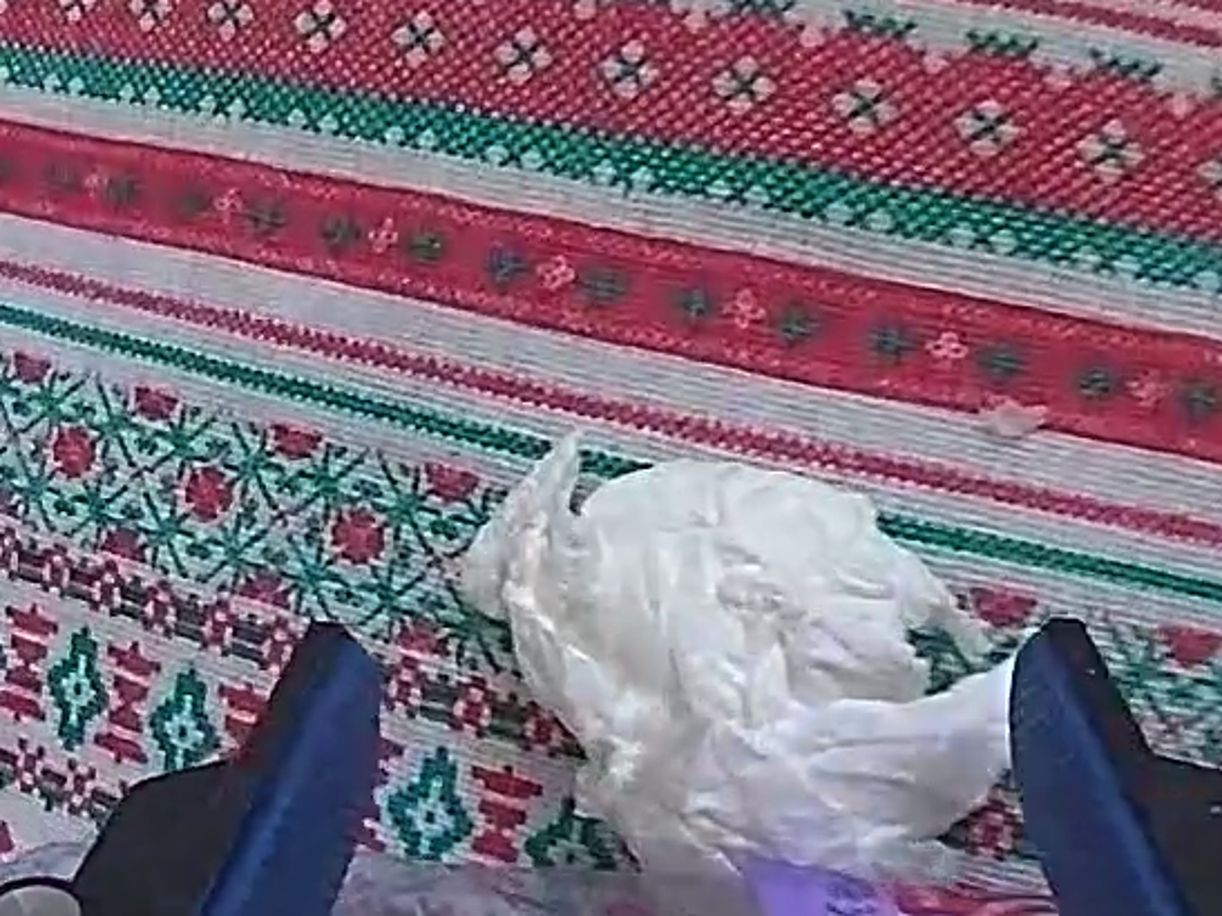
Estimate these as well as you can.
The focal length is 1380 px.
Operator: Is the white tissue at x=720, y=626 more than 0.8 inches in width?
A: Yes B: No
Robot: A
